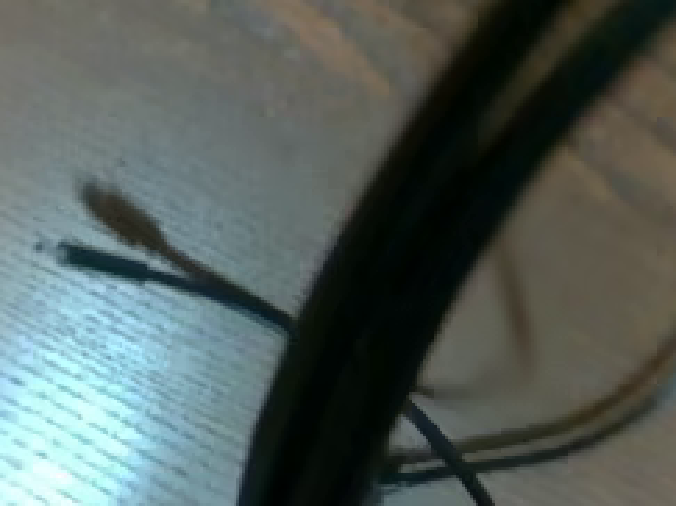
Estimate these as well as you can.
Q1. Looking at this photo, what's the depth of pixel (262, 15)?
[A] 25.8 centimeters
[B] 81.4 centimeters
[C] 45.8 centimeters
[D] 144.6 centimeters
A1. [A] 25.8 centimeters

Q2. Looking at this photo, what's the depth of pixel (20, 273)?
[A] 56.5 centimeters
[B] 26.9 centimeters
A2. [B] 26.9 centimeters

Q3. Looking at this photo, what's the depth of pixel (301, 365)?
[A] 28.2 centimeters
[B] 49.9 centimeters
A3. [A] 28.2 centimeters

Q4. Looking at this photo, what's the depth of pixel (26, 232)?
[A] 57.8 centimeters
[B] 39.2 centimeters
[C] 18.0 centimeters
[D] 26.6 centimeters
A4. [D] 26.6 centimeters

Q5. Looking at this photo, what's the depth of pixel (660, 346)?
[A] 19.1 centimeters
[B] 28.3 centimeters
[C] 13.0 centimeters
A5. [B] 28.3 centimeters

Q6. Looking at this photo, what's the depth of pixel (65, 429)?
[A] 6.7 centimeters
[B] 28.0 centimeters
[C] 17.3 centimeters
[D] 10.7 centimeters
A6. [B] 28.0 centimeters

